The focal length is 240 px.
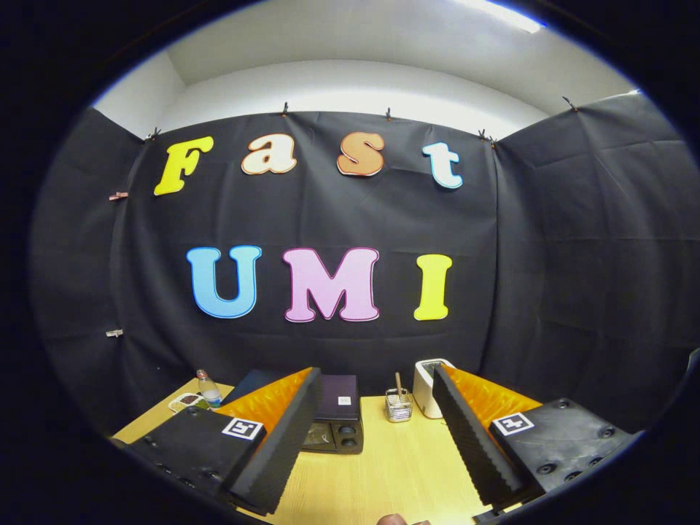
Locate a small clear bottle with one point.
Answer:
(208, 388)

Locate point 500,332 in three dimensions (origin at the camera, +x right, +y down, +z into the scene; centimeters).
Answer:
(70.0, 38.5, 89.5)

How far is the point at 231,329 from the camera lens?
32.87 inches

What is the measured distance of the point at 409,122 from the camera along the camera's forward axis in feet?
3.143

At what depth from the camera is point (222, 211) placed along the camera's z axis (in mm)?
842

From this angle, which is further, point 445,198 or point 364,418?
point 445,198

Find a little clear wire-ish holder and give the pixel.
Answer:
(399, 406)

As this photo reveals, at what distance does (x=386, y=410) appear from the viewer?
26.38 inches

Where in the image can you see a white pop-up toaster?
(429, 386)

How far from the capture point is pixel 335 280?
882 mm

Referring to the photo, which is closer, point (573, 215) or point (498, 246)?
point (573, 215)

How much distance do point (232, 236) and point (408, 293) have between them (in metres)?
0.754

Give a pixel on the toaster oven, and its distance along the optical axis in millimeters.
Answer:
[335,423], 383 millimeters

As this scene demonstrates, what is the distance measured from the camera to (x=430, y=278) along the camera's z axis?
36.27 inches

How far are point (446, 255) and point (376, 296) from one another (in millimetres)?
359

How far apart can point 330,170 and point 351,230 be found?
0.308 metres

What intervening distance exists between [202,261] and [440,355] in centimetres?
112.0

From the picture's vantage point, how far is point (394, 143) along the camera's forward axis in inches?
37.00

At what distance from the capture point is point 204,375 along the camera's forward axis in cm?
49.7

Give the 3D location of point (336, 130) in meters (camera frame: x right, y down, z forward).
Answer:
(-0.082, -0.689, 0.908)
